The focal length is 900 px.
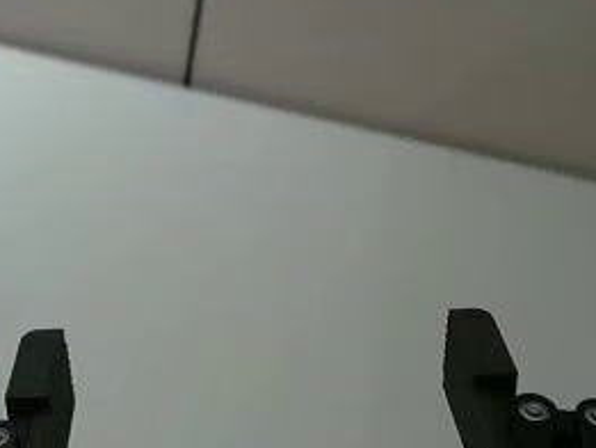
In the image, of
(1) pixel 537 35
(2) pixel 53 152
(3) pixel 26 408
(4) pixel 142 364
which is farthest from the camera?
(1) pixel 537 35

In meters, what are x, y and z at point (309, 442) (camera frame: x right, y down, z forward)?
(0.004, 0.086, 0.374)

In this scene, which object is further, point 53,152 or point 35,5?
point 35,5

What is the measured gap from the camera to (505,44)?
53.1 centimetres

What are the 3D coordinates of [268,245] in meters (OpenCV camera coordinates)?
(-0.016, 0.010, 0.460)

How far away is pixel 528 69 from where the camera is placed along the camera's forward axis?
53.9 centimetres

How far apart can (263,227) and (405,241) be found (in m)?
0.076

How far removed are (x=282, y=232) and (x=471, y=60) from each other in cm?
16.6

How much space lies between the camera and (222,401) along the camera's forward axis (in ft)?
1.243

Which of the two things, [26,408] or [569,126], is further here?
[569,126]

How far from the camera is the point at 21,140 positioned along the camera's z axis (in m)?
0.485

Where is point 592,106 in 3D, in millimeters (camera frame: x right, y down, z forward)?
(176, -72, 549)

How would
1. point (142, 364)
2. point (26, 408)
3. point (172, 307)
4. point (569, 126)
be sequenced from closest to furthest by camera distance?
point (26, 408)
point (142, 364)
point (172, 307)
point (569, 126)

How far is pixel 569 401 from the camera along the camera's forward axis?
422 millimetres

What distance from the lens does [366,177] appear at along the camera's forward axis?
52.5 centimetres

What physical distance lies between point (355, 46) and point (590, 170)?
16.8cm

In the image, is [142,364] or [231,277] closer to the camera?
[142,364]

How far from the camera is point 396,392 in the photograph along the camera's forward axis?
0.404m

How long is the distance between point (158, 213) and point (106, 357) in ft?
0.327

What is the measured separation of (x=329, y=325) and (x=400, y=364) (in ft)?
0.119

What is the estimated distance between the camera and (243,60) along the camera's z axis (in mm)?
556

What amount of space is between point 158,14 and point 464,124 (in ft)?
0.663

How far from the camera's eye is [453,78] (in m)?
0.548
